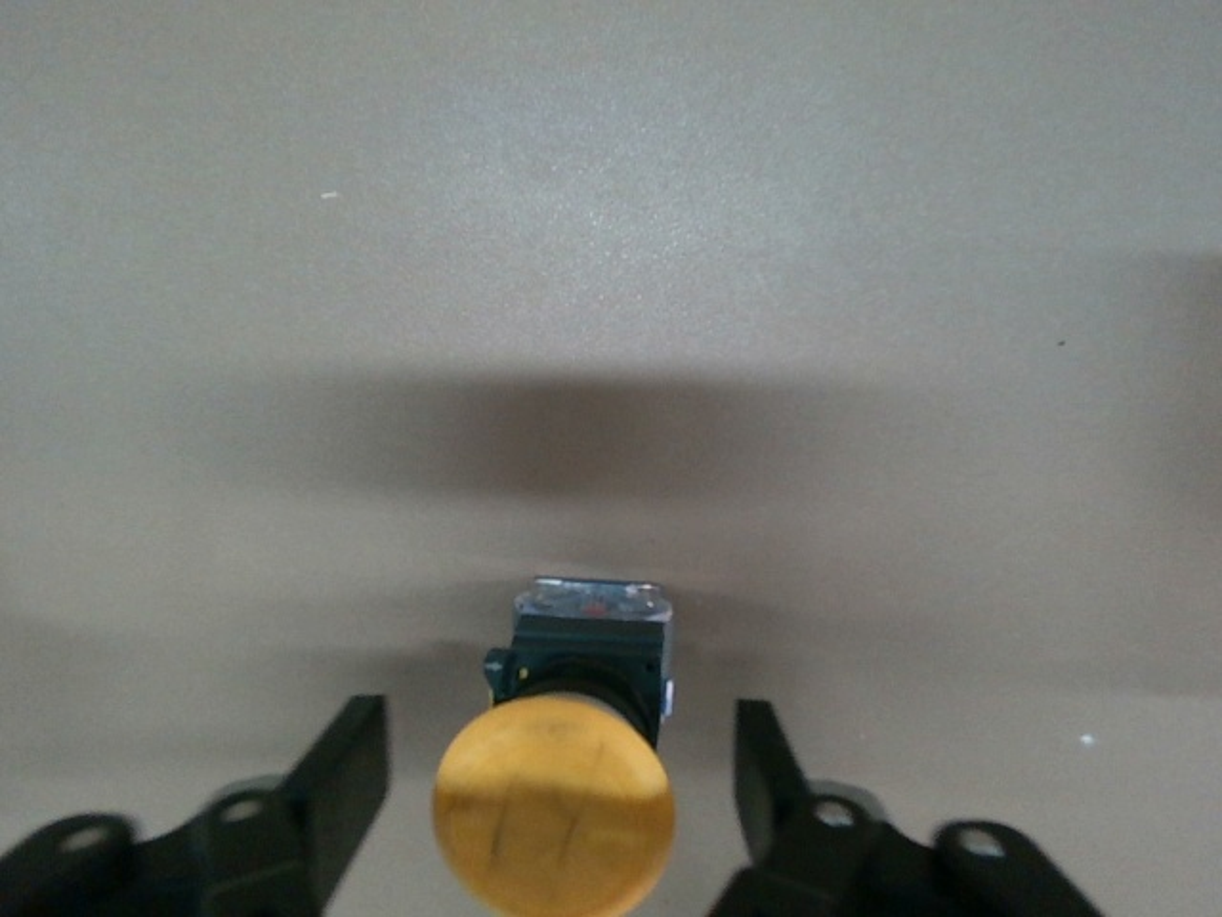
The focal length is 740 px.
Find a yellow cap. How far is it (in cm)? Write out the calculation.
Pixel: (554, 801)
Edges: (434, 806), (673, 806)
Span in the image = 673 - 434 = 239 px
True span ≈ 3.8 cm
Depth = focal length · true span / span in the image = 740 · 3.8 / 239 = 11.8 cm
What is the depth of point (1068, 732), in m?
0.20
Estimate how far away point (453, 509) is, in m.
0.19
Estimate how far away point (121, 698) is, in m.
0.20
